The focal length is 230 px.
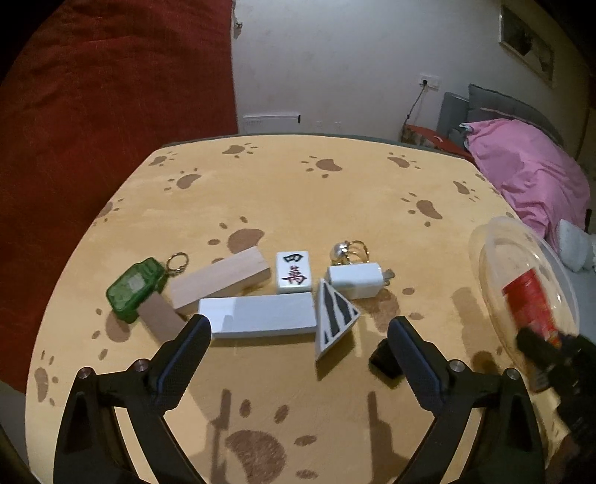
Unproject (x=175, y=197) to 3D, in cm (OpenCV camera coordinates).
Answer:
(-17.4, -7.8, 28.5)

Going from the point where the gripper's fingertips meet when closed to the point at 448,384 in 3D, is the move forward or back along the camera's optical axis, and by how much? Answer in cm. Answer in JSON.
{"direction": "back", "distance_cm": 7.5}

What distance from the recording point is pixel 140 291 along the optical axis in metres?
0.167

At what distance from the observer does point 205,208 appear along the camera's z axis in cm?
26.8

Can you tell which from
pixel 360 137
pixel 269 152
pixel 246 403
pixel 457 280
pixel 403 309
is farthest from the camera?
pixel 360 137

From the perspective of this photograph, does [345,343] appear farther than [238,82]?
No

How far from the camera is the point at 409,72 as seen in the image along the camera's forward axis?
43.35 inches

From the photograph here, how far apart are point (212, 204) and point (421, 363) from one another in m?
0.276

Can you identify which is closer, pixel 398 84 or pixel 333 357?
pixel 333 357

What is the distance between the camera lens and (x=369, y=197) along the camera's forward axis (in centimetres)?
28.8

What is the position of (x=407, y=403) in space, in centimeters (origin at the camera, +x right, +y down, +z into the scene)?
(8.1, 11.2, 13.1)

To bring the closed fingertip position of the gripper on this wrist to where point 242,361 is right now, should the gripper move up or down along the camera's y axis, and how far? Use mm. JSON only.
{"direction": "down", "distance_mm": 46}

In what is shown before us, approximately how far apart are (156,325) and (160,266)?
5.9 cm

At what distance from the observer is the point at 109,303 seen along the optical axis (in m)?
0.157

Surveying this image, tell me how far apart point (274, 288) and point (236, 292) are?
33 millimetres

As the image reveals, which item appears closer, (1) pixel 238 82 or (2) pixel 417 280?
(2) pixel 417 280

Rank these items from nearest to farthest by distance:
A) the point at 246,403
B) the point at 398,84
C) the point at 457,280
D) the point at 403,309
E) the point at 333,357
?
the point at 246,403, the point at 333,357, the point at 403,309, the point at 457,280, the point at 398,84

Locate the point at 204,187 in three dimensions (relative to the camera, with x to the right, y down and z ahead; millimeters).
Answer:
(-134, -94, 299)

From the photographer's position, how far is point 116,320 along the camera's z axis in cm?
16.3

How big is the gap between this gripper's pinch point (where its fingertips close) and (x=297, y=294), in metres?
0.045

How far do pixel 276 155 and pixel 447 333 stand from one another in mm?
349

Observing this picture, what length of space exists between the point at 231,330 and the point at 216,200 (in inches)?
7.24

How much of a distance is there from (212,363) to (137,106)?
1.785 ft

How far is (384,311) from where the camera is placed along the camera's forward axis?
7.24 inches

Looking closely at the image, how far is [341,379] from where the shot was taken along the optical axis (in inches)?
5.78

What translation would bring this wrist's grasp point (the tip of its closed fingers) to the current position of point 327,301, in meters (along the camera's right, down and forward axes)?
(0.020, -0.001, 0.028)

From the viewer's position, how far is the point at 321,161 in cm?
34.8
